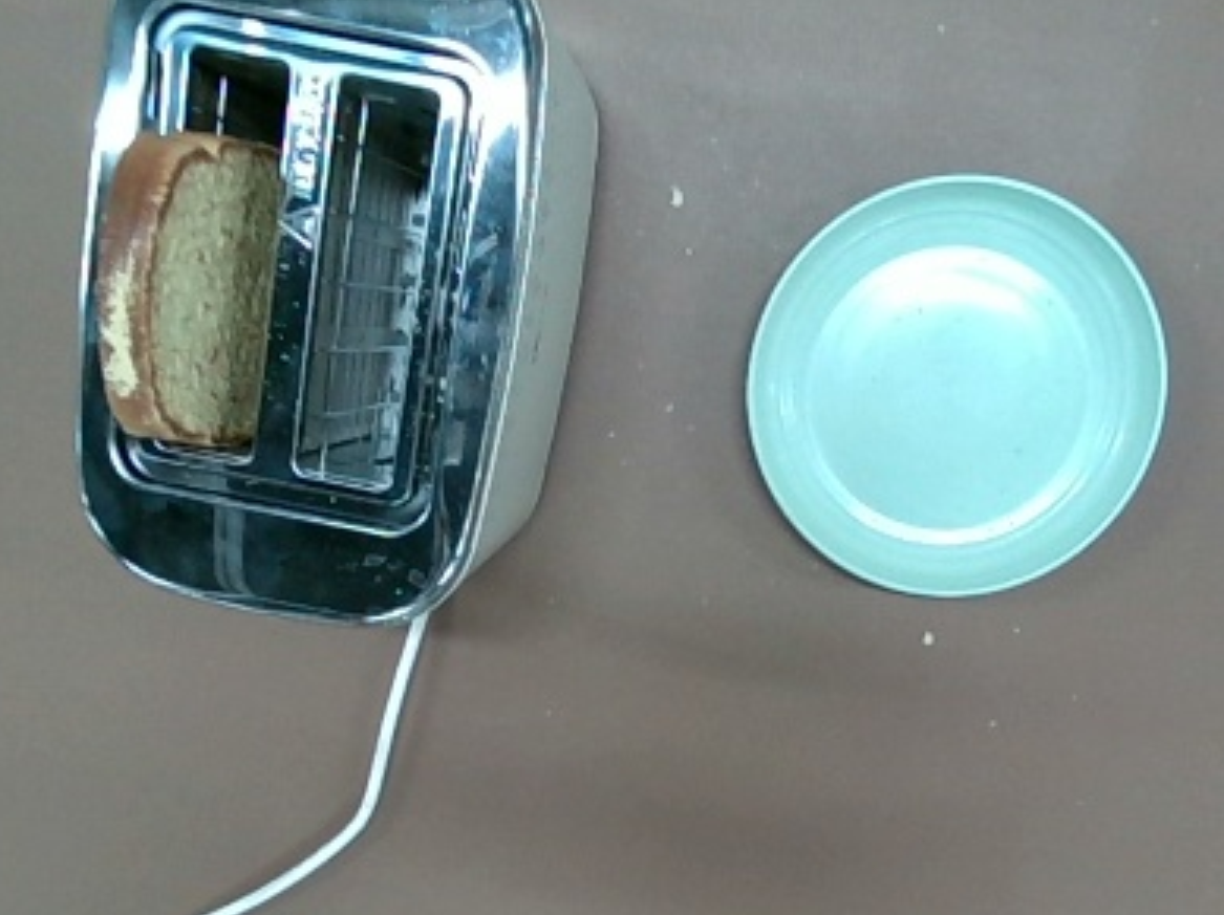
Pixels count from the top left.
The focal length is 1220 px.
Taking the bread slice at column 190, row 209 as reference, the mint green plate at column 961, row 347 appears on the right side in the photo.
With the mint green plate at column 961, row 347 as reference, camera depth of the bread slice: closer.
